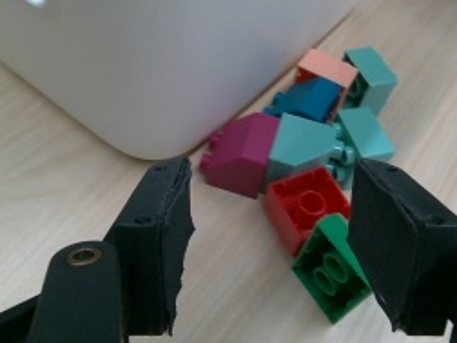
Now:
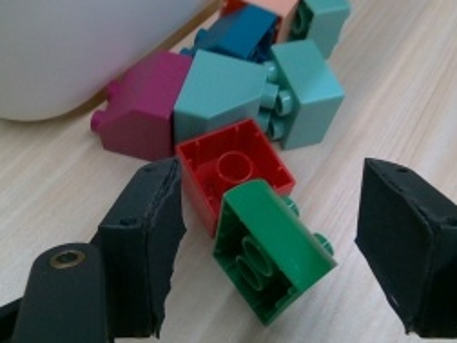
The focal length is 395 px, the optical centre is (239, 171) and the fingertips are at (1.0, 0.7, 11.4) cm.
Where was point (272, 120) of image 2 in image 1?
[336, 167]
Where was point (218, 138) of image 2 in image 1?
[299, 180]
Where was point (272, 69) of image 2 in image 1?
[339, 129]
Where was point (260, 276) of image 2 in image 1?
[335, 283]
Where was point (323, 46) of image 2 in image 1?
[376, 110]
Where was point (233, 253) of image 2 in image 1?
[310, 266]
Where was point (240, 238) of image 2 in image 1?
[322, 254]
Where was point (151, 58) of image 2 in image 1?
[249, 118]
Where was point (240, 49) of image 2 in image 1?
[315, 113]
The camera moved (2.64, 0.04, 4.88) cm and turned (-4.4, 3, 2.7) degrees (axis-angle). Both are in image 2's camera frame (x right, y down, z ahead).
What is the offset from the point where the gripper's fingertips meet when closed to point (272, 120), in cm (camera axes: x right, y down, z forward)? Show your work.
Match in image 1: (336, 167)
Lens distortion: small
Corrected for the turn = (336, 167) rotated by (4.4, -3, -2.7) degrees = (314, 133)
Shift in x = 314 − 272 = 42 px
Pixels from centre = 314 − 239 = 75 px
Depth = (focal length × move right − pixels from centre × move ahead) ÷ shift = (395 × 2.64 − 75 × 4.88) ÷ 42 = (1042.8 − 366) ÷ 42 = 676.8 ÷ 42 = 16.1 cm
Right of the camera = (x − centre x) × depth ÷ focal length = (272 − 239) × 16.1 ÷ 395 = 1.3 cm
Down from the camera = (y − centre y) × depth ÷ focal length = (120 − 171) × 16.1 ÷ 395 = -2.1 cm
From the fingertips = (right, down, depth) − fingertips = (1.3, -2.1, 16.1) − (1.0, 0.7, 11.4) = (0.3, -2.8, 4.7) cm
Between the fingers? no
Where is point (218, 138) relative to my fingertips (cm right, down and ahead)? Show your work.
Match in image 1: (299, 180)
Lens distortion: small
Corrected for the turn = (299, 180) rotated by (4.4, -3, -2.7) degrees = (278, 147)
Shift in x = 278 − 218 = 60 px
Pixels from centre = 278 − 239 = 39 px
Depth = (focal length × move right − pixels from centre × move ahead) ÷ shift = (395 × 2.64 − 39 × 4.88) ÷ 60 = (1042.8 − 190.32) ÷ 60 = 852.48 ÷ 60 = 14.2 cm
Right of the camera = (x − centre x) × depth ÷ focal length = (218 − 239) × 14.2 ÷ 395 = -0.8 cm
Down from the camera = (y − centre y) × depth ÷ focal length = (138 − 171) × 14.2 ÷ 395 = -1.2 cm
From the fingertips = (right, down, depth) − fingertips = (-0.8, -1.2, 14.2) − (1.0, 0.7, 11.4) = (-1.8, -1.9, 2.8) cm
Between the fingers? no
